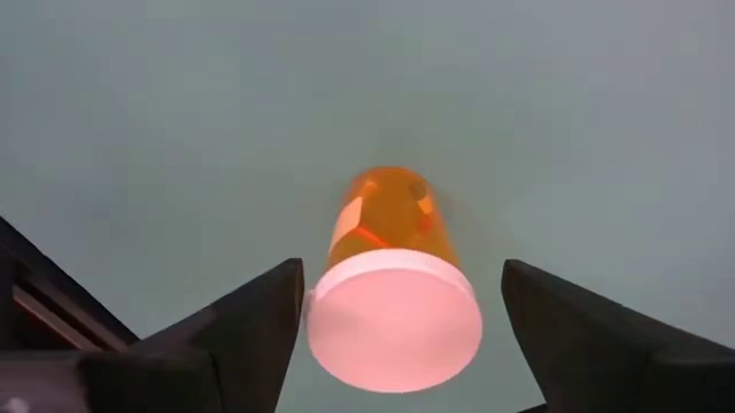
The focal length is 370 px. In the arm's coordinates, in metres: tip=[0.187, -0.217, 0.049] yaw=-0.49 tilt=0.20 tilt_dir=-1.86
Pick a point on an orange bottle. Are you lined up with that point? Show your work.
Orange bottle: at (394, 317)
Where the gripper would land: (405, 274)
Error right in the image ≈ -0.006 m
Error up in the image ≈ 0.007 m (as if seen from straight overhead; perspective puts the point's pixel below the landing spot)
Image right, in the arm's axes = (cos(yaw), sin(yaw)) = (cos(-0.49), sin(-0.49)) = (0.882, -0.471)
Image up, in the arm's axes = (-sin(yaw), cos(yaw)) = (0.471, 0.882)
Move = error right × image right + error up × image up = -0.006 × (0.882, -0.471) + 0.007 × (0.471, 0.882) = (-0.002, 0.009) m
Goal = tip + move = (0.187, -0.217) + (-0.002, 0.009) = (0.185, -0.208) m
Distance to move = √((-0.002)² + 0.009²) = 0.009 m
Lined up (within 0.02 m)? 0.009 < 0.02, so yes
